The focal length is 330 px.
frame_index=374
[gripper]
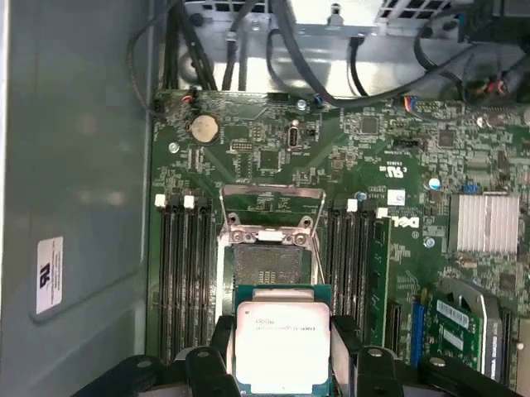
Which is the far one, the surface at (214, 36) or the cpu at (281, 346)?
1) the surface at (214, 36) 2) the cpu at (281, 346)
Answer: 1)
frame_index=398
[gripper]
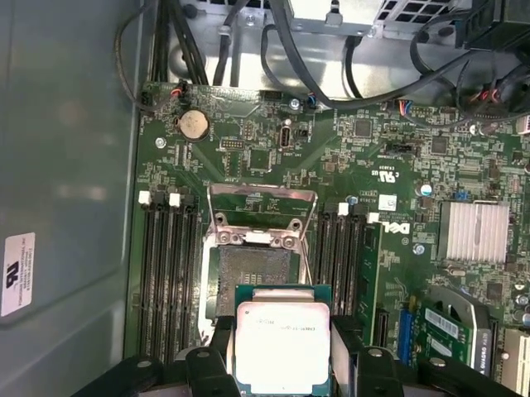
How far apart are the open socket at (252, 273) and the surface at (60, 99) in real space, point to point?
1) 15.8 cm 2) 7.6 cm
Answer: 1)
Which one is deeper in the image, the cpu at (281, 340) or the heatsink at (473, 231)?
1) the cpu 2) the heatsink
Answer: 2)
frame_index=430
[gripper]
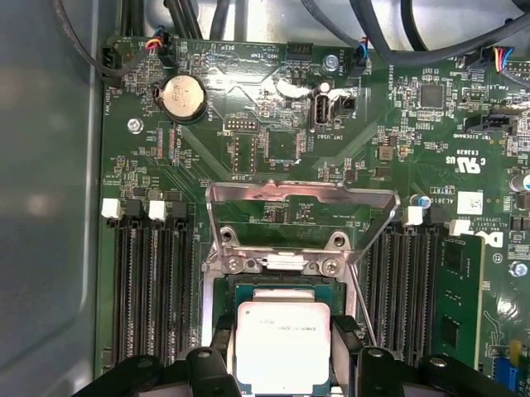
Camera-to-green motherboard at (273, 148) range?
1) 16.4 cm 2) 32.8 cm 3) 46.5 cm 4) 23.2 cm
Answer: 1)
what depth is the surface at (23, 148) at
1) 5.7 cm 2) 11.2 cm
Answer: 2)
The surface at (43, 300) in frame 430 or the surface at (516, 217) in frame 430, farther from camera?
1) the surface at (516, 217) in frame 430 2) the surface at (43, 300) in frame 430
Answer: 1)
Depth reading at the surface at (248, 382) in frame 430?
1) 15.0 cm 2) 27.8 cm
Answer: 1)
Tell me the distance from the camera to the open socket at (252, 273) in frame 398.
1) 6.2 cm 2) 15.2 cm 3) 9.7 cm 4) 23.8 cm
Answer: 4)
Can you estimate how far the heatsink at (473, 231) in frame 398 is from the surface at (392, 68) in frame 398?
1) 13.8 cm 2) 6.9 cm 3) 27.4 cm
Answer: 1)
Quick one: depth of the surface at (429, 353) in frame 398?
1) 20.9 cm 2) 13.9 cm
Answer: 1)
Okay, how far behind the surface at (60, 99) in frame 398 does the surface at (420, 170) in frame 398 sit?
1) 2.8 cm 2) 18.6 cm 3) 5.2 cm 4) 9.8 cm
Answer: 4)
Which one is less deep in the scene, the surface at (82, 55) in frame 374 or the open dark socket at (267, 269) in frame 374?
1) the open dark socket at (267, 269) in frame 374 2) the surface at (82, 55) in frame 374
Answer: 2)
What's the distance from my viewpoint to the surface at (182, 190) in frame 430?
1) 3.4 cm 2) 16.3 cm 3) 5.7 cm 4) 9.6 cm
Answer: 2)
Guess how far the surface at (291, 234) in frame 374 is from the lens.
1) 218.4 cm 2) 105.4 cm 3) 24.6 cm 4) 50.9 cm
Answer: 3)
